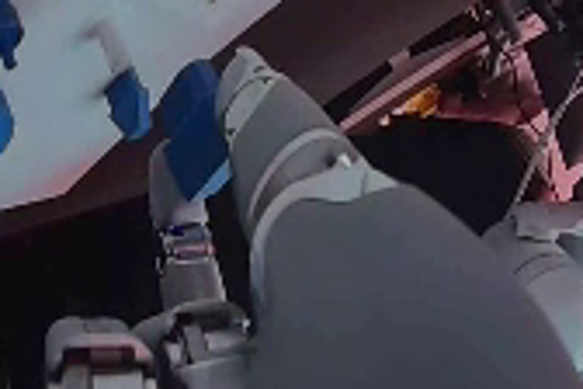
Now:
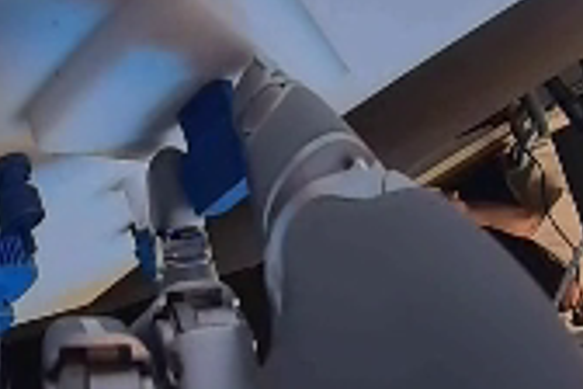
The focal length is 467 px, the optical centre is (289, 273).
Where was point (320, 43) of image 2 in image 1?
out of view
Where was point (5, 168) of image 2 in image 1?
out of view
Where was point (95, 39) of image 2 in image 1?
out of view
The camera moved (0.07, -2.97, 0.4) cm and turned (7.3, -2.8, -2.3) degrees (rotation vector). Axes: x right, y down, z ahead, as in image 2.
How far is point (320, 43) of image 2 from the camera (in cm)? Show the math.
Match in image 1: out of view, so can't triangulate
Estimated depth ≈ 15.3 cm
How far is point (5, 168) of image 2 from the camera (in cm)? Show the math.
Match in image 1: out of view, so can't triangulate
Estimated depth ≈ 11.3 cm
